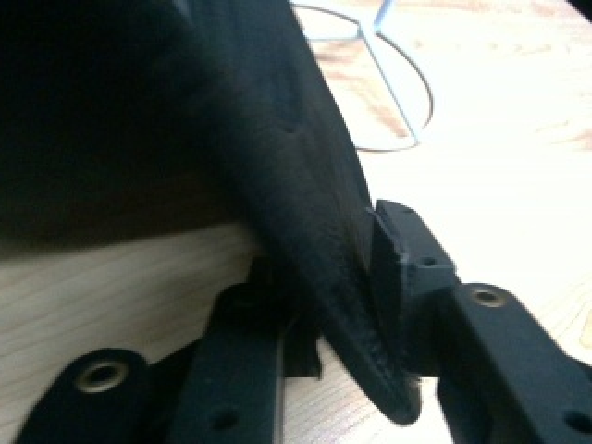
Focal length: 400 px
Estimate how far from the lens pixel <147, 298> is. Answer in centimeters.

13.7 cm

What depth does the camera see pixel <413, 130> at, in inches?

8.7 in

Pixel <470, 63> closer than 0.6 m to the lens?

Yep

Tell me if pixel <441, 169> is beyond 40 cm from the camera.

Nope

